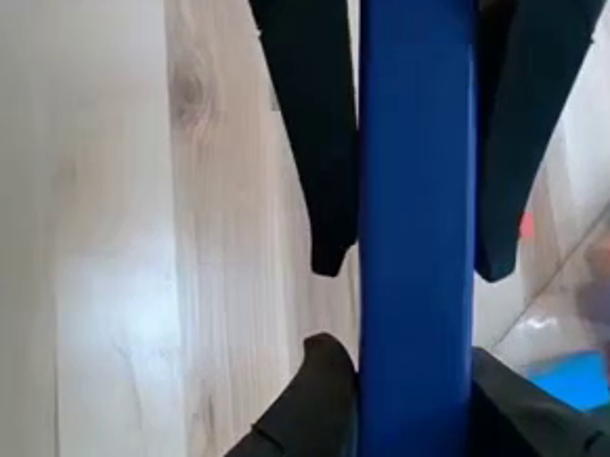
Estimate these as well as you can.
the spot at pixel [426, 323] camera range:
87 millimetres.
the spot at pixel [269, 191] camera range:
284 millimetres.
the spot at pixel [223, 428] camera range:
257 millimetres.
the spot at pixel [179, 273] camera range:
260 millimetres.
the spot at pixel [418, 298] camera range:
87 millimetres.
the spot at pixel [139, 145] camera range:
262 millimetres.
